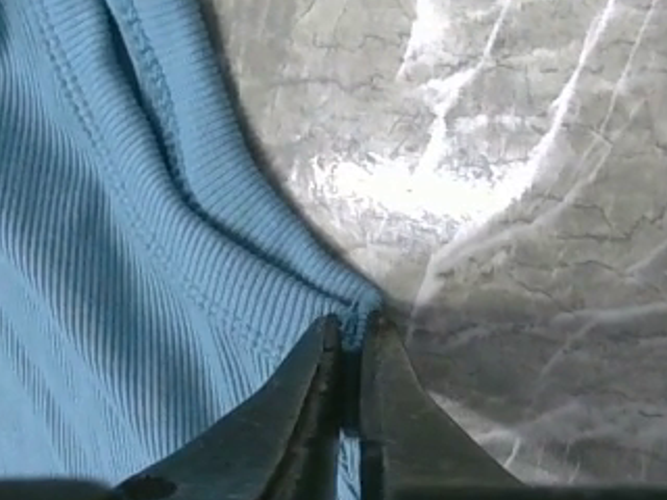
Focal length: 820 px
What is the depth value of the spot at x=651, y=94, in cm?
Approximately 10.9 centimetres.
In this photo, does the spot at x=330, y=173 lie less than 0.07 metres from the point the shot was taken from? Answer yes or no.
No.
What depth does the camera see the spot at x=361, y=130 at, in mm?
Approximately 139 millimetres.
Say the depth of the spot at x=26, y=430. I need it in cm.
Approximately 23.2 centimetres.
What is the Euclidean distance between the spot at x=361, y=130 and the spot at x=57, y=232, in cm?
Approximately 7.8 centimetres.
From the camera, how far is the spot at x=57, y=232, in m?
Approximately 0.180 metres.
